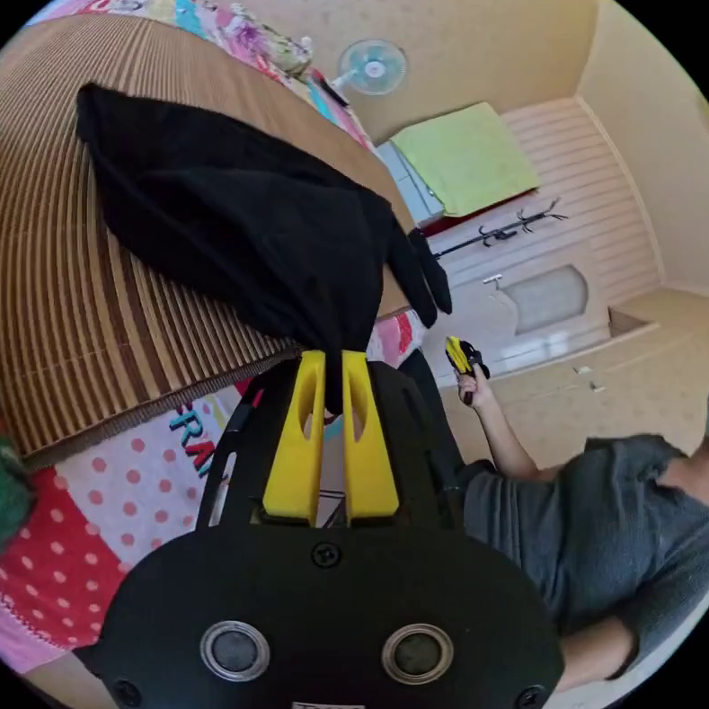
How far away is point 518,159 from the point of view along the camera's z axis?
62.56 inches

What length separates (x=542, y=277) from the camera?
201.1cm

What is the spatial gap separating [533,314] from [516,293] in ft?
0.90

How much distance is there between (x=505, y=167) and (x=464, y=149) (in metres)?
0.40

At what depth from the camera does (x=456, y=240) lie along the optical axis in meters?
2.26

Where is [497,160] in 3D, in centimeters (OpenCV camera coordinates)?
(128.2, -169.0, 165.2)

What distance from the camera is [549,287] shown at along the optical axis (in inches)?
78.97

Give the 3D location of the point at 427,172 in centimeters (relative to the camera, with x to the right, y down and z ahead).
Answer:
(65.5, -157.5, 184.1)

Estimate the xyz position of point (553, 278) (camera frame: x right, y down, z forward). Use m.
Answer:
(1.914, -0.729, 1.964)

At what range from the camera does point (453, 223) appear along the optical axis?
2204 mm

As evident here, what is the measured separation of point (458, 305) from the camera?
8.178ft

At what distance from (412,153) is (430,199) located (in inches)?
18.46

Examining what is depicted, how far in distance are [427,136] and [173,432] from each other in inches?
104.24

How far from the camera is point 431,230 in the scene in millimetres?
2322

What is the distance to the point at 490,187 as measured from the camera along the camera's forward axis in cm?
176.5

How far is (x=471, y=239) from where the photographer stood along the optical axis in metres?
2.19

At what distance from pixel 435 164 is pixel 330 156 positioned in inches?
67.07
